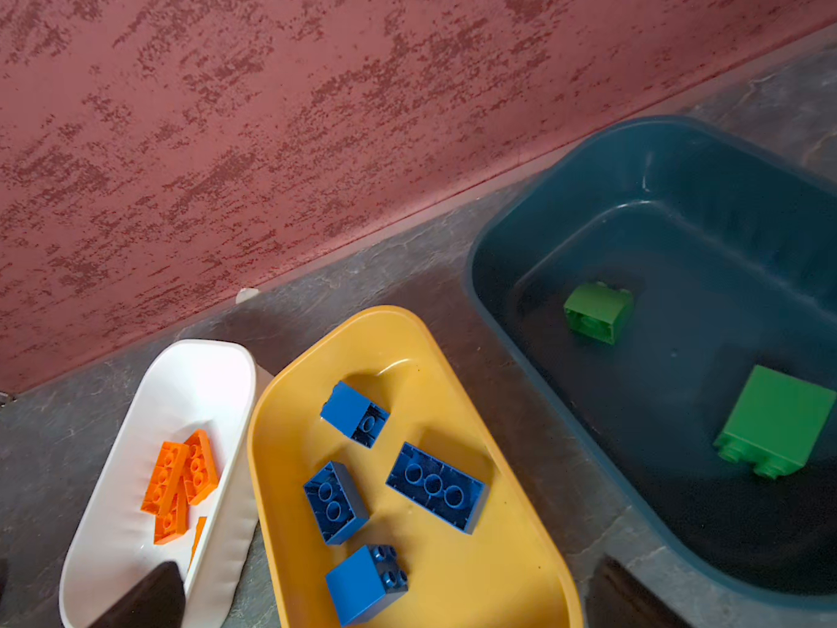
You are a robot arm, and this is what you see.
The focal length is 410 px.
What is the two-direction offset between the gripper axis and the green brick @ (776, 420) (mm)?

Go 196 millimeters to the right and 31 millimeters down.

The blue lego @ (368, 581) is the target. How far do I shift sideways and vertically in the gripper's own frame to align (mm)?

In the gripper's frame, pointing the fingers straight at the blue lego @ (368, 581) calls for a shift of 5 millimeters to the left and 156 millimeters down.

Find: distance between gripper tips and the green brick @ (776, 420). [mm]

223 millimeters from the fingertips.

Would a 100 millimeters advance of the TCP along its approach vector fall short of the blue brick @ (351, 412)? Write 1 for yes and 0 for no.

1

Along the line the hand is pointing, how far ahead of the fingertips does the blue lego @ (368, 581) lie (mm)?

Approx. 115 millimeters.

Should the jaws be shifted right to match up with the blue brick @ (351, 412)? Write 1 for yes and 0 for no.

0

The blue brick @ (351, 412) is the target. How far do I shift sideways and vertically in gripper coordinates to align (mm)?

The in-plane displacement from the gripper axis to the blue brick @ (351, 412) amounts to 18 millimeters to the left and 97 millimeters down.

